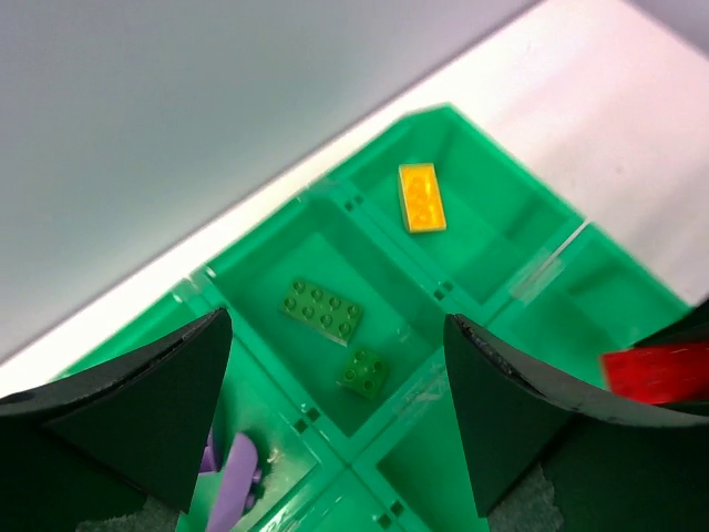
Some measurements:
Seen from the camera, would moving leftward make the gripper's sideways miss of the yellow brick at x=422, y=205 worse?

yes

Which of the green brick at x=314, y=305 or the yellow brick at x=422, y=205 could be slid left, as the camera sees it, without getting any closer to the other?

the green brick

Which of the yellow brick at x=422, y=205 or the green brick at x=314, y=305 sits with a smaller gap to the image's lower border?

the green brick

